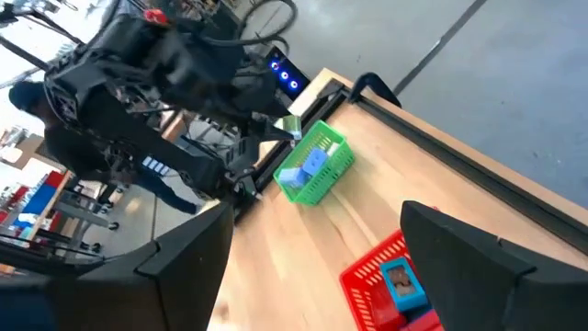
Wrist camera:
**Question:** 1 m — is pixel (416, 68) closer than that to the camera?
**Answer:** No

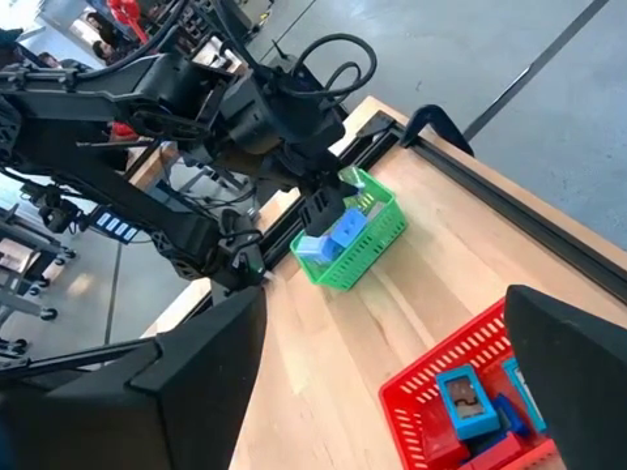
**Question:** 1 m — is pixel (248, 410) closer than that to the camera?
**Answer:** Yes

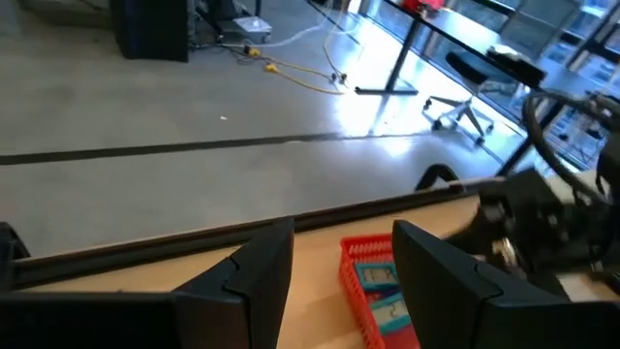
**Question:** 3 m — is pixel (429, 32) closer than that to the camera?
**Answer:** No

